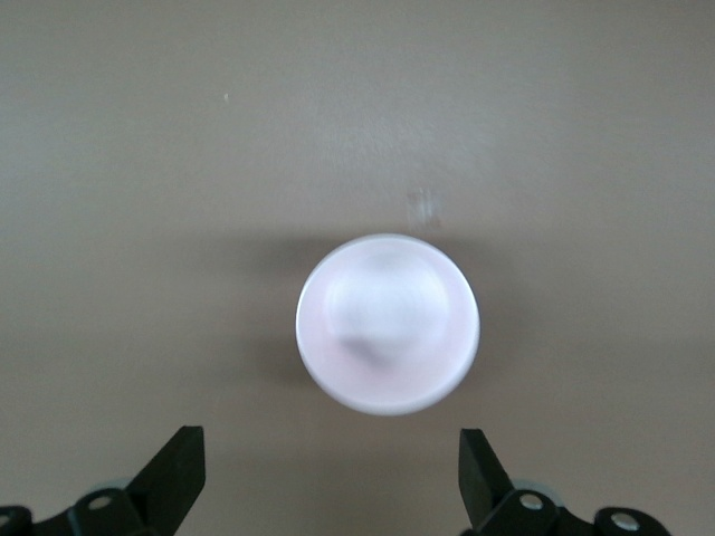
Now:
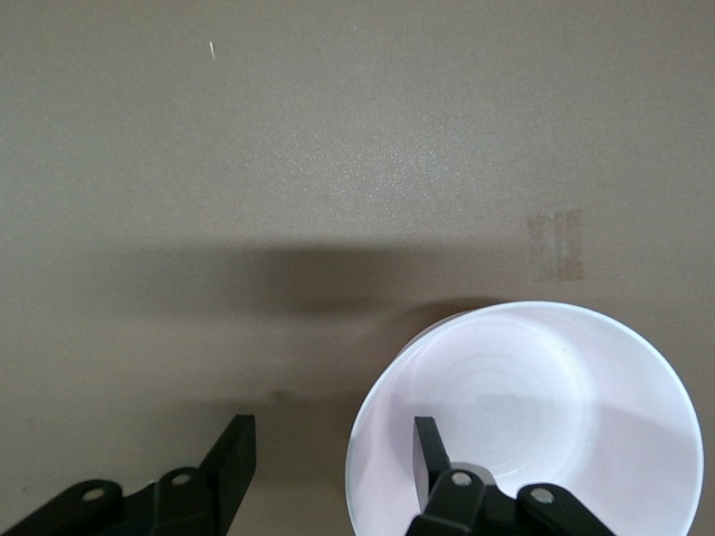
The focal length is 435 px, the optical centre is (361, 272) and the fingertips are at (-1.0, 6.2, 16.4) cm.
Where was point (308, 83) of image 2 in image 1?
[281, 116]
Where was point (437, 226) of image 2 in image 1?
[355, 198]
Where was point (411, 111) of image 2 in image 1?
[338, 130]
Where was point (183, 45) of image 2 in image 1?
[210, 98]
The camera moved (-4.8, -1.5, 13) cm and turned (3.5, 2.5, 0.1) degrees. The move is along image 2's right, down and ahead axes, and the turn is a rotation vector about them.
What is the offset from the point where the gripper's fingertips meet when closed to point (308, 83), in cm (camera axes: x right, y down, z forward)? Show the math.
Match in image 1: (281, 116)
Lens distortion: small
With the camera's turn undone = (281, 116) rotated by (-3.5, -2.5, -0.1) degrees = (263, 144)
Shift in y = 144 - 83 = 61 px
Pixels from centre = 144 - 272 = -128 px
Depth = (focal length * move down - pixels from centre * move ahead) / shift = (435 * (-1.5) - (-128) * 13) / 61 = (-652.5 - (-1664)) / 61 = 1011.5 / 61 = 16.6 cm
Right of the camera = (x - centre x) * depth / focal length = (308 - 361) * 16.6 / 435 = -2.0 cm
Down from the camera = (y - centre y) * depth / focal length = (83 - 272) * 16.6 / 435 = -7.2 cm
Offset = (right, down, depth) - fingertips = (-2.0, -7.2, 16.6) - (-1.0, 6.2, 16.4) = (-1.0, -13.4, 0.2) cm
Between the fingers? no
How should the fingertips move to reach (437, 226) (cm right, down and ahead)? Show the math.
Match in image 1: (355, 198)
Lens distortion: small
With the camera's turn undone = (355, 198) rotated by (-3.5, -2.5, -0.1) degrees = (336, 225)
Shift in x = 336 - 437 = -101 px
Pixels from centre = 336 - 361 = -25 px
Depth = (focal length * move right - pixels from centre * move ahead) / shift = (435 * (-4.8) - (-25) * 13) / (-101) = (-2088 - (-325)) / (-101) = -1763 / (-101) = 17.5 cm
Right of the camera = (x - centre x) * depth / focal length = (437 - 361) * 17.5 / 435 = 3.1 cm
Down from the camera = (y - centre y) * depth / focal length = (226 - 272) * 17.5 / 435 = -1.9 cm
Offset = (right, down, depth) - fingertips = (3.1, -1.9, 17.5) - (-1.0, 6.2, 16.4) = (4.1, -8.1, 1.1) cm
Between the fingers? no
